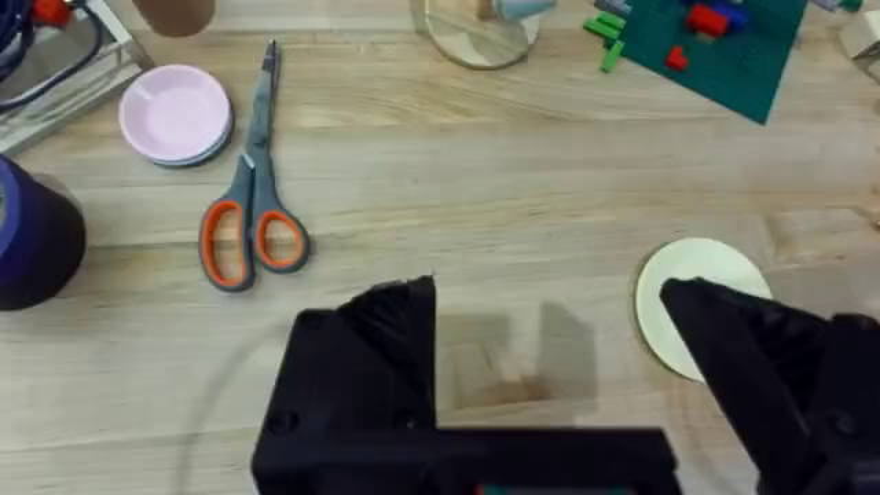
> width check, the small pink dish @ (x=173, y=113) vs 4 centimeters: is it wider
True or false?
True
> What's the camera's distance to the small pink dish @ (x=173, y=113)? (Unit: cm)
About 39.0 centimeters
